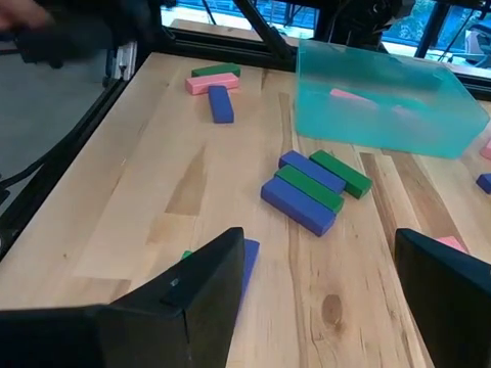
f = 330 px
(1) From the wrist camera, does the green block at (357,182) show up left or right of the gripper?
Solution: From what I can see, right.
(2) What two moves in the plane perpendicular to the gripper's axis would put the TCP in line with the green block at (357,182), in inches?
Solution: Shift 2.2 in right and 2.8 in down.
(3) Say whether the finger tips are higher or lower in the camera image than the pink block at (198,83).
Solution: The finger tips are lower in the camera image.
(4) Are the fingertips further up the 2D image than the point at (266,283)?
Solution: Yes.
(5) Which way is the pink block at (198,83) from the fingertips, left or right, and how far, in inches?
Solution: Something like 5.9 in left.
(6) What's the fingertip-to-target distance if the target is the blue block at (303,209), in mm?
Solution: 210 mm away.
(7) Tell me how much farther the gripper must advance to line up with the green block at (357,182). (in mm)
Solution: About 246 mm along the axis.
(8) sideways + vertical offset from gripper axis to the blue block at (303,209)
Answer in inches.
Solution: You'd move 0.2 in left and 3.1 in down.
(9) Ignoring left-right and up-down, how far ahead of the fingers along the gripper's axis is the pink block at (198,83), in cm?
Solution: 39.5 cm in the pointing direction.
